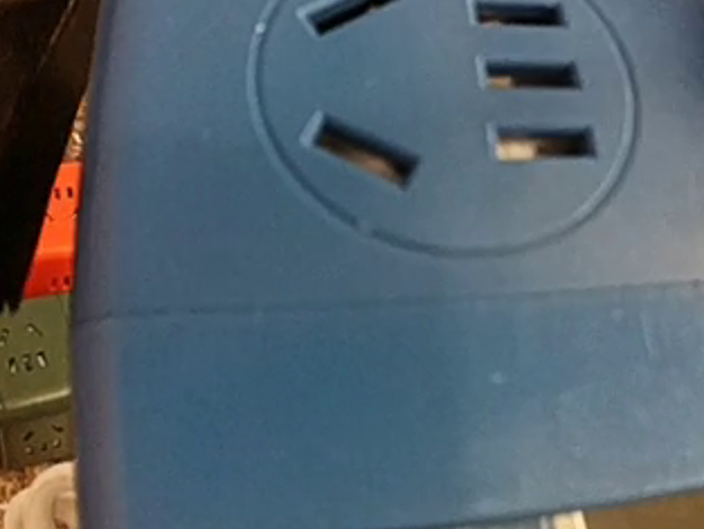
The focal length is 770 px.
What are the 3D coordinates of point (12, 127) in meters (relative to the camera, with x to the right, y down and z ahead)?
(-0.039, -0.015, 0.081)

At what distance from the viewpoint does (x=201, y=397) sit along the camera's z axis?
4.9cm

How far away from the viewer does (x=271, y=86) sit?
0.06 m

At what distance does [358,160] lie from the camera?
2.22 inches

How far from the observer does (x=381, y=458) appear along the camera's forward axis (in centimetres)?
4.9

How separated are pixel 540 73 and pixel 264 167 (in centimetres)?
2.4

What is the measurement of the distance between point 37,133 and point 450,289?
2.35 inches

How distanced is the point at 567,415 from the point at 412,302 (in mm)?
13

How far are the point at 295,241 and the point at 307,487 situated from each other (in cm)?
1.6

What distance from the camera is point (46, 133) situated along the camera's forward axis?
90 mm

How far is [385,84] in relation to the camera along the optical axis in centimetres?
5.7

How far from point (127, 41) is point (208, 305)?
0.073 feet

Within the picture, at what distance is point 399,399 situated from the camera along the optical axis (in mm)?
50

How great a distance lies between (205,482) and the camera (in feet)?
0.16

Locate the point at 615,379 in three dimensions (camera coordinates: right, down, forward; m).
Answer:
(0.018, 0.008, 0.051)

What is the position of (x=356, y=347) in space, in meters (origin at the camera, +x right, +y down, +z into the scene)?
(0.000, 0.005, 0.051)

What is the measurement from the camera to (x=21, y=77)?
0.292 ft

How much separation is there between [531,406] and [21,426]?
0.29 metres
